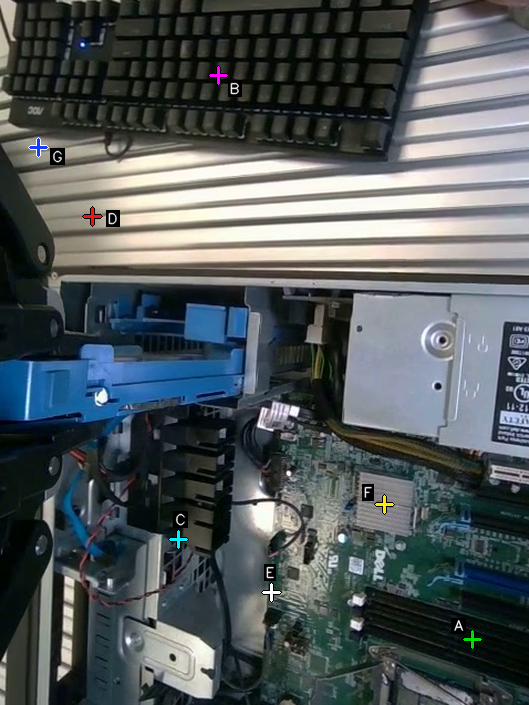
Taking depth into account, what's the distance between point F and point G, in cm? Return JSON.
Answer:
{"estimate_cm": 53.2}
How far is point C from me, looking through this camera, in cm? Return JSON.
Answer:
{"estimate_cm": 35.1}
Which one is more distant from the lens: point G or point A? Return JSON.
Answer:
{"estimate": "point G"}
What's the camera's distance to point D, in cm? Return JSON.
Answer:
{"estimate_cm": 47.8}
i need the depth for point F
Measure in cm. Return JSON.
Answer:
{"estimate_cm": 33.4}
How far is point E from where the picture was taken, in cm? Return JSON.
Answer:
{"estimate_cm": 38.1}
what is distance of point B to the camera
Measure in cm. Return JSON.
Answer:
{"estimate_cm": 37.0}
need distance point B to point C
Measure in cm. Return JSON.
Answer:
{"estimate_cm": 39.1}
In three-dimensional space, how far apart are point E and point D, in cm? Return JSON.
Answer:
{"estimate_cm": 42.3}
